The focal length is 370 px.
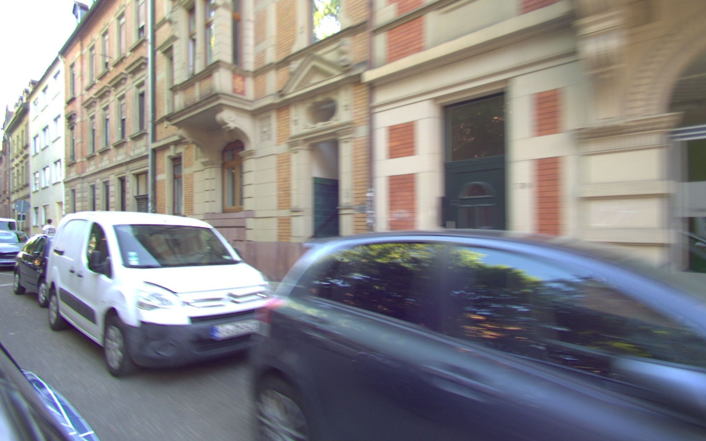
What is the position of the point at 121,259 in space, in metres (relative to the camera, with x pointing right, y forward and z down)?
(-2.59, 4.06, 0.42)

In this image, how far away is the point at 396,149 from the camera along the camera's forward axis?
6.68m

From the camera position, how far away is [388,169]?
684 cm

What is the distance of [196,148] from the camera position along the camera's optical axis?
11.7 meters

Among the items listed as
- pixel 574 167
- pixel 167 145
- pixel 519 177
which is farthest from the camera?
pixel 167 145

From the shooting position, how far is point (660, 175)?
169 inches

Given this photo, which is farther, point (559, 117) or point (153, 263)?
point (559, 117)

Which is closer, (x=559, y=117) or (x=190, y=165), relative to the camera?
(x=559, y=117)

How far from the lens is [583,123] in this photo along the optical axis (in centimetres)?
484

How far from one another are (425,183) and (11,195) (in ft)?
159

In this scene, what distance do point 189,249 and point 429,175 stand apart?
4.15 meters

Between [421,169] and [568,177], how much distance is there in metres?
2.24

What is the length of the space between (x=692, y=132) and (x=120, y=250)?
6.78m

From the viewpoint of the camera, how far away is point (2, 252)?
43.4 feet

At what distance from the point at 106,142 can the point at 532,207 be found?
20117mm

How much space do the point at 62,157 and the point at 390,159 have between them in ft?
82.4

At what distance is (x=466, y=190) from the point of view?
618 centimetres

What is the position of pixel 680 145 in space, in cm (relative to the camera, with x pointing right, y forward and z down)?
(389, 441, -87)

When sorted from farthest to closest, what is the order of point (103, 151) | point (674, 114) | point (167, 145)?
1. point (103, 151)
2. point (167, 145)
3. point (674, 114)

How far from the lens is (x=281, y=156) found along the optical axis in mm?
9006

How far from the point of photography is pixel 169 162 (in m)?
13.3

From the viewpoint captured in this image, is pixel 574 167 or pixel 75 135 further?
pixel 75 135

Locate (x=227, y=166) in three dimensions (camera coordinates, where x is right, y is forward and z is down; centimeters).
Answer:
(-376, 1093, -158)
